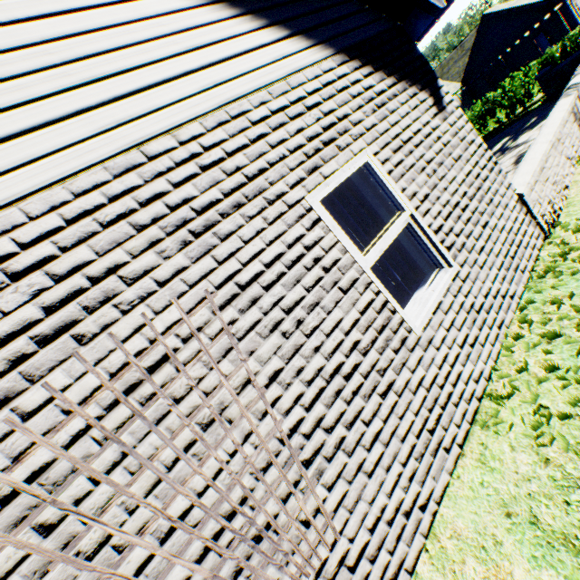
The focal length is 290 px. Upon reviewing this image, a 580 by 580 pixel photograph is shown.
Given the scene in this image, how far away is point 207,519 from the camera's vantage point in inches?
63.6

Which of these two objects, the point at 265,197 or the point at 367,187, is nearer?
the point at 265,197

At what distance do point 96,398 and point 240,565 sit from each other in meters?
1.25

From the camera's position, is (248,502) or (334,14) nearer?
(248,502)

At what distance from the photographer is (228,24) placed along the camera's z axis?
2498 millimetres

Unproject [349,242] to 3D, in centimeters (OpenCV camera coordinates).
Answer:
(52, -42, 253)

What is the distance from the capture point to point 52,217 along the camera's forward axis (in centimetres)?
163

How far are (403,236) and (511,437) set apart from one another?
3909 millimetres

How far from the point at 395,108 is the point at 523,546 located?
3955 mm

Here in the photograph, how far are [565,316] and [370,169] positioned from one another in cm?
236

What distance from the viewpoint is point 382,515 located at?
2.10 m

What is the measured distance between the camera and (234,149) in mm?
2244

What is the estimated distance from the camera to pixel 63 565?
4.42ft

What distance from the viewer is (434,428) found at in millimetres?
2494

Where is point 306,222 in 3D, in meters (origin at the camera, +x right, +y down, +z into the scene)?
(0.14, -0.56, 2.39)

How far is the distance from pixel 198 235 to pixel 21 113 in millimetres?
1174

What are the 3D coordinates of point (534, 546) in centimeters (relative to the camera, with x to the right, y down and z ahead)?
(149, 157, 177)

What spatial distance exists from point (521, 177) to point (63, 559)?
20.1ft

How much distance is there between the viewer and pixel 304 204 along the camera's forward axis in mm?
2420

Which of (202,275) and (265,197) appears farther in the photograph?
(265,197)

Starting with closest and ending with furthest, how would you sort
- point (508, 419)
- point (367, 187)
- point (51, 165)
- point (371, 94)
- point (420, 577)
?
1. point (51, 165)
2. point (420, 577)
3. point (508, 419)
4. point (371, 94)
5. point (367, 187)

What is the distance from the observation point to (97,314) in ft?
5.32

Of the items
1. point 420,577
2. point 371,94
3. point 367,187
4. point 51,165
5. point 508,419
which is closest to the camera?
point 51,165
